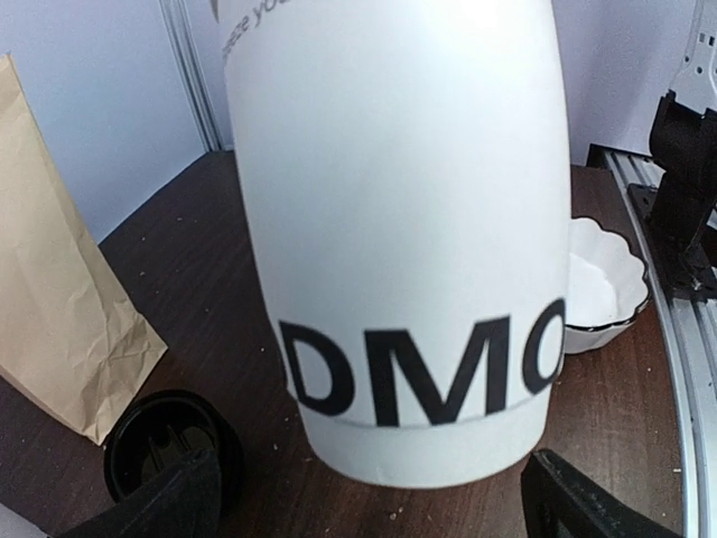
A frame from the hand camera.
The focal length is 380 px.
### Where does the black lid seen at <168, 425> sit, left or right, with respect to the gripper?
The answer is left.

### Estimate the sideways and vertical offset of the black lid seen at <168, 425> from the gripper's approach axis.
To center the black lid seen at <168, 425> on the tool axis, the gripper moves 13.4 centimeters to the left and 8.8 centimeters down.

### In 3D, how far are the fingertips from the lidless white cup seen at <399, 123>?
8.7 centimeters from the fingertips.

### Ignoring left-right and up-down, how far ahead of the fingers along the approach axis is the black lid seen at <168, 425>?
The black lid seen at <168, 425> is 9.0 centimeters ahead.

